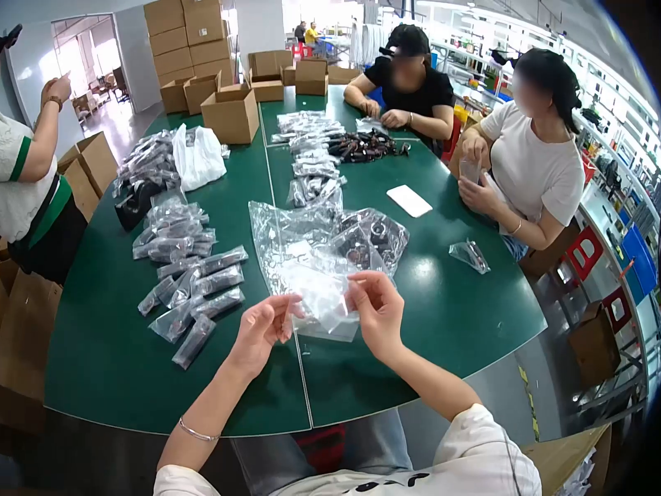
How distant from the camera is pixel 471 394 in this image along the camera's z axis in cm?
30.3

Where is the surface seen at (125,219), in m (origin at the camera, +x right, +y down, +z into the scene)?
(-0.509, -0.077, 0.480)

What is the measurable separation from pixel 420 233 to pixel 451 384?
35.7 cm

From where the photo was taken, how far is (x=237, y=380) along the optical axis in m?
0.29

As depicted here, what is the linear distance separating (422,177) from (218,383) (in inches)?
28.98

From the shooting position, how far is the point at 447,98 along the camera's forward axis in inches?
36.26

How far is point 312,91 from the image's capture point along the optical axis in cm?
115.2

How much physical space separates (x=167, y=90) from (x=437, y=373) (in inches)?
59.41

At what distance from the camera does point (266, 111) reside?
3.327 feet

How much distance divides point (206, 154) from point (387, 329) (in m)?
0.64

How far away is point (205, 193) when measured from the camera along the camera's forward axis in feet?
2.10

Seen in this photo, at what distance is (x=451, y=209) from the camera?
648 mm

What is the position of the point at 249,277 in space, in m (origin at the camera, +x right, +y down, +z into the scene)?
(-0.151, 0.056, 0.458)

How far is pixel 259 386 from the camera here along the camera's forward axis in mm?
347

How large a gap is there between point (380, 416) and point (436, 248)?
38.6 cm

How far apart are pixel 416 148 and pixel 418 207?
12.72 inches

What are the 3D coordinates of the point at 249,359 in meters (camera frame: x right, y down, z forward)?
(-0.103, 0.147, 0.299)

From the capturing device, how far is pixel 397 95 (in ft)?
3.44
